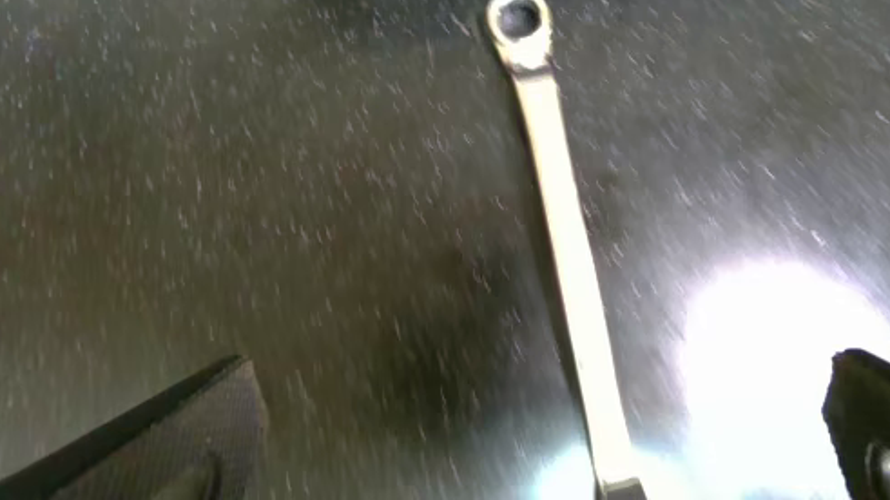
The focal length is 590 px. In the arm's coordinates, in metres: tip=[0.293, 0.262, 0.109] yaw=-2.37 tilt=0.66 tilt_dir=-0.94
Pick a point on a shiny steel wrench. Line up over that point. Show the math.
Shiny steel wrench: pixel (515, 11)
Where the gripper would land: (515, 339)
Gap right in the picture ≈ -0.004 m
Gap up in the picture ≈ 0.115 m
Picture right, in the arm's axes = (cos(yaw), sin(yaw)) = (cos(-2.37), sin(-2.37)) = (-0.717, -0.697)
Picture up, in the arm's axes = (-sin(yaw), cos(yaw)) = (0.697, -0.717)
Move = gap right × picture right + gap up × picture up = -0.004 × (-0.717, -0.697) + 0.115 × (0.697, -0.717) = (0.083, -0.080) m
Target = tip + move = (0.293, 0.262) + (0.083, -0.080) = (0.376, 0.182) m
Length of the move = √(0.083² + (-0.080)²) = 0.115 m
Lined up before moving (within 0.02 m)? 0.115 ≥ 0.02, so no
